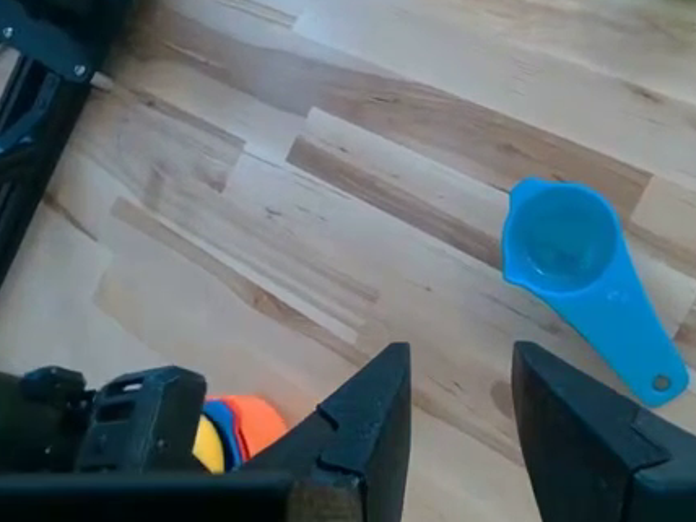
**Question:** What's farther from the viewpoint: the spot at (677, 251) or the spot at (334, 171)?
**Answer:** The spot at (334, 171) is further.

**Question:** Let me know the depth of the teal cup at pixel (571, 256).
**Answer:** 0.284 m.

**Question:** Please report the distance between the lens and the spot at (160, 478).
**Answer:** The depth is 0.037 m.

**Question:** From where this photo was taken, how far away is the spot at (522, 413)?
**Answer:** 0.094 m.

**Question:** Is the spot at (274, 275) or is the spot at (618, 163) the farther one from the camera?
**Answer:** The spot at (274, 275) is further away.

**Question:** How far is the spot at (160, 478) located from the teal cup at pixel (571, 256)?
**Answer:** ~0.283 m

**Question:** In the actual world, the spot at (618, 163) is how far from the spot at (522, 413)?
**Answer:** That's roughly 0.244 m.

